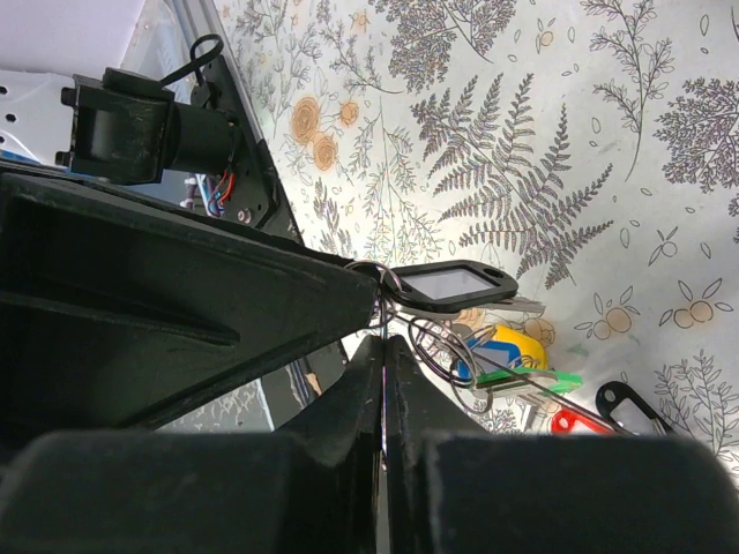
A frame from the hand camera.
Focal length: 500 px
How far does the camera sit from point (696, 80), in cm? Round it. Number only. 22
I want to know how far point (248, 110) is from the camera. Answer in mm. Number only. 490
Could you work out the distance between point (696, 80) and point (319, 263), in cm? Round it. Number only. 21
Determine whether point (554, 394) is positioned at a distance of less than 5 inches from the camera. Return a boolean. False
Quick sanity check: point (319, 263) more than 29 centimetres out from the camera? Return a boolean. False
